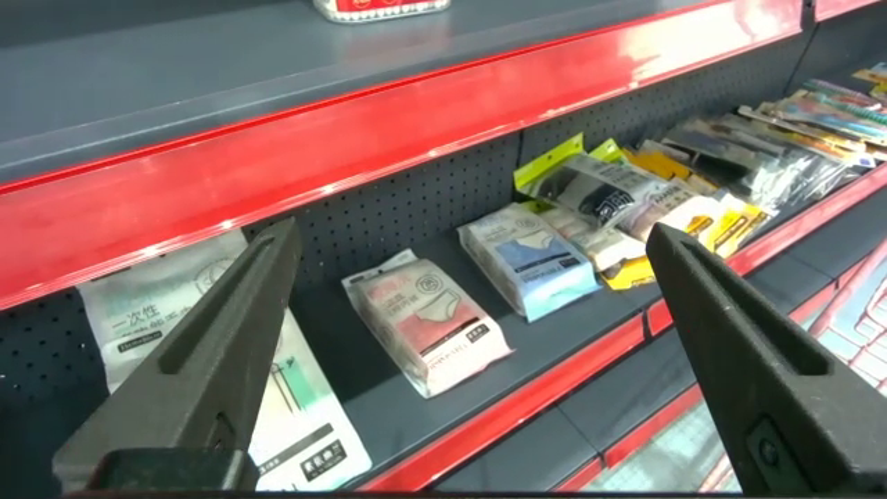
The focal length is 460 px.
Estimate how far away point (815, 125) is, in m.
0.95
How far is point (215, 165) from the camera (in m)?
0.20
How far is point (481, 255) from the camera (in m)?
0.70
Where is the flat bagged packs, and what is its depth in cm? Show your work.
Location: (423, 322)
Edge pixels: (386, 352), (466, 292)
Span in the image = √((466 - 386)² + (352 - 292)²) = 100 px
Actual span ≈ 13.0 cm
Depth = focal length × actual span / span in the image = 460 × 13.0 / 100 = 59.8 cm
